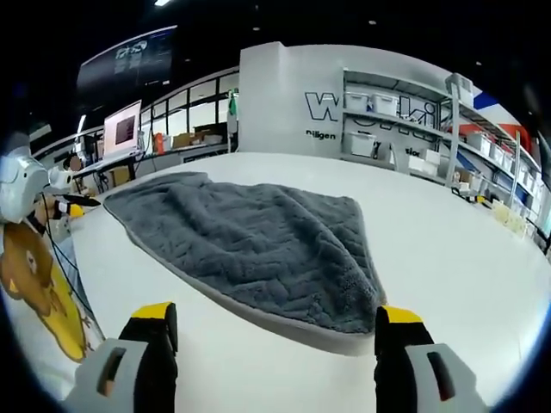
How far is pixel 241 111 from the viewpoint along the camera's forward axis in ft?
8.550

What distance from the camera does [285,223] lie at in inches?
10.35

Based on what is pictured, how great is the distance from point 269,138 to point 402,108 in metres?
2.122

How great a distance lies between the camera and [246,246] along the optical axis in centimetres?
20.9

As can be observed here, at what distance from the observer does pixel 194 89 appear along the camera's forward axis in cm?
324.5

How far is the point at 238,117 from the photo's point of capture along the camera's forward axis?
99.39 inches

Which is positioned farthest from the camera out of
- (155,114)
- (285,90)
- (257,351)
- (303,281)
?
(155,114)

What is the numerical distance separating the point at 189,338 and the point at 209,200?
0.259m

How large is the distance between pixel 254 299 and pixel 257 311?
0.037 ft

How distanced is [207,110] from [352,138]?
10.768 ft

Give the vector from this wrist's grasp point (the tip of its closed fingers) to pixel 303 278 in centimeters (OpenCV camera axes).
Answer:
(1.4, -0.1, 3.6)

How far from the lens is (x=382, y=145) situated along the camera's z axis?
2.053m

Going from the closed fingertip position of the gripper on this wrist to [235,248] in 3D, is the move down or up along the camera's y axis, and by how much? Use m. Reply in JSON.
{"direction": "up", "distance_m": 0.023}

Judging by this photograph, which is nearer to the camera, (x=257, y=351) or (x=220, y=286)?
(x=257, y=351)

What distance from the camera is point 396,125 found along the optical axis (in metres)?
1.871

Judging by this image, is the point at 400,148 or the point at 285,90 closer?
the point at 400,148

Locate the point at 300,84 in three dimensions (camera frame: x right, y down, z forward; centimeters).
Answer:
(35.7, -204.3, 215.1)

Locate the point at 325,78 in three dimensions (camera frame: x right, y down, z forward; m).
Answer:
(0.701, -2.081, 1.989)

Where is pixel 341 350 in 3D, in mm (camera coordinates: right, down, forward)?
(47, 96, 102)

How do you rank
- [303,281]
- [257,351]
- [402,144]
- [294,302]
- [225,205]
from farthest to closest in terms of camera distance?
[402,144] > [225,205] > [303,281] > [294,302] > [257,351]

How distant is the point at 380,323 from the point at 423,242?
0.749 feet

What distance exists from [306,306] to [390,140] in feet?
8.852

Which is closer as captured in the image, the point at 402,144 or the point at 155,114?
the point at 402,144

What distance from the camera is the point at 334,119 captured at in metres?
2.211

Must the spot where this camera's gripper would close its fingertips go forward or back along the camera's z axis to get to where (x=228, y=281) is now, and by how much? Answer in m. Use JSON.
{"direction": "forward", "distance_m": 0.035}

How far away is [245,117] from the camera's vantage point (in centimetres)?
263.4

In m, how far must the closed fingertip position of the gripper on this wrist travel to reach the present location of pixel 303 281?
0.035
